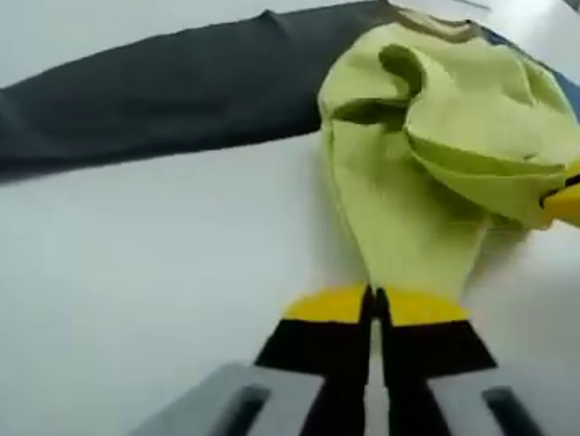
What's the camera's distance to pixel [422, 255]? (Unit: mm) -> Its depth is about 159 mm.
What's the distance from my viewpoint to pixel [278, 172]? (Unit: mm) -> 198 mm from the camera.
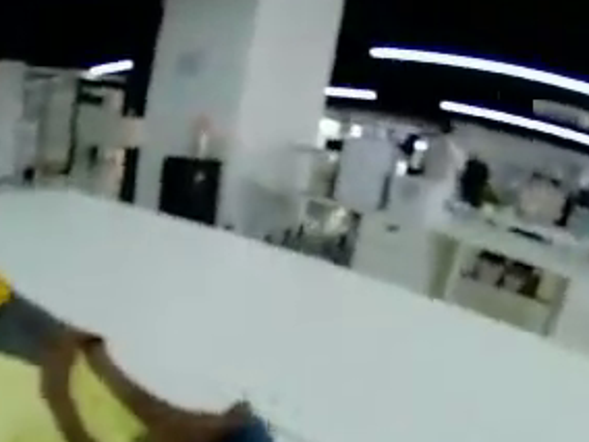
What's the camera's distance to pixel [444, 274]? (Unit: mm) -> Its depth is about 2772 mm.
What's the distance from my viewpoint to pixel [390, 181]? (Unit: mm) -> 2468 mm from the camera.
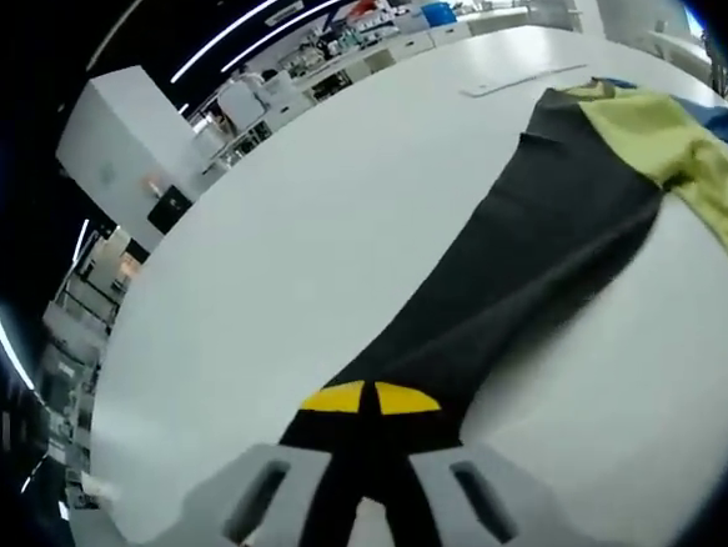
What's the camera's distance to pixel [400, 121]? (Unit: mm) -> Its depth is about 348 mm.
What's the distance from my viewpoint to pixel [383, 133]? (Unit: mm) -> 347 mm from the camera.
